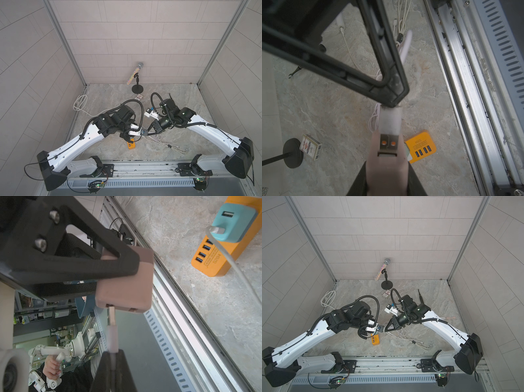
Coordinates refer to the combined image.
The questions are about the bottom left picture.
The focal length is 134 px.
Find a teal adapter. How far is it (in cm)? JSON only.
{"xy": [233, 223], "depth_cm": 16.7}
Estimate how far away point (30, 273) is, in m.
0.08
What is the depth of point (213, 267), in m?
0.22
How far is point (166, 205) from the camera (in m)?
0.34
